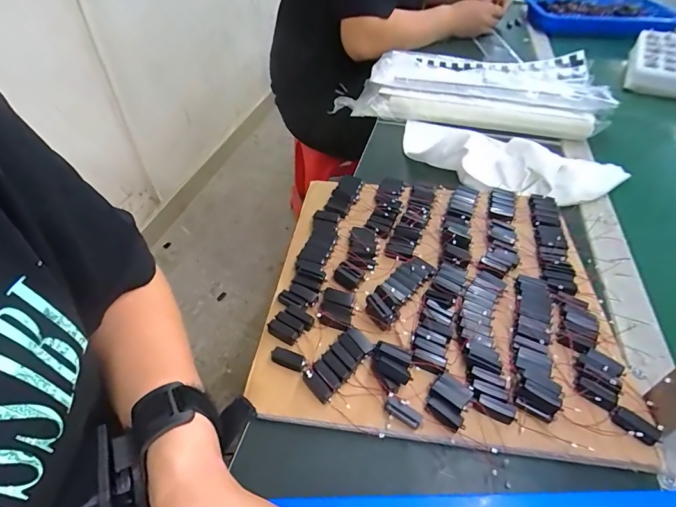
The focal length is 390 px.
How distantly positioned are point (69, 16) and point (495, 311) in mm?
1304

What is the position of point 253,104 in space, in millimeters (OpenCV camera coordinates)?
(-374, -656, 1702)

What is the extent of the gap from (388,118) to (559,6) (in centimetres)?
82.3

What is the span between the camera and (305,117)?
1.080 meters

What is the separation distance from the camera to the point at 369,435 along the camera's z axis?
302 millimetres

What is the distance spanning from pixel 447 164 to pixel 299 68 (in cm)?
64.7

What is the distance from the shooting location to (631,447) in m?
0.276

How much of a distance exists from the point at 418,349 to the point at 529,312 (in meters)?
0.114

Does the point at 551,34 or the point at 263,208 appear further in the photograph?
the point at 263,208

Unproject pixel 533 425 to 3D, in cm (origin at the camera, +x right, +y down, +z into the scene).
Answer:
(14.8, 13.0, 29.2)

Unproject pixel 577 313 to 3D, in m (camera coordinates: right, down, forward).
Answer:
(0.221, 0.055, 0.356)

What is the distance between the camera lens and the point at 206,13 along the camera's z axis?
1587 millimetres

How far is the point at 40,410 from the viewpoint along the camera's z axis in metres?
0.191

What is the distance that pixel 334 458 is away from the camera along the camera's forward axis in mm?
298

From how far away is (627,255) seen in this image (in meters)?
0.418

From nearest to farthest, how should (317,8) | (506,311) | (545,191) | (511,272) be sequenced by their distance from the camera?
(506,311)
(511,272)
(545,191)
(317,8)

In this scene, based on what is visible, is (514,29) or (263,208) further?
(263,208)

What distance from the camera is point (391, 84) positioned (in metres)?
0.660

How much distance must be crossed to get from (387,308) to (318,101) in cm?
82.2

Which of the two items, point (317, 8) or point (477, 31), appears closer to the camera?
point (317, 8)

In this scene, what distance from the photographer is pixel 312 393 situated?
312 mm

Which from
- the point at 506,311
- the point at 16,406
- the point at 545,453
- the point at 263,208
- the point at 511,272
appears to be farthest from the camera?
the point at 263,208

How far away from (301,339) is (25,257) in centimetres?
20.5
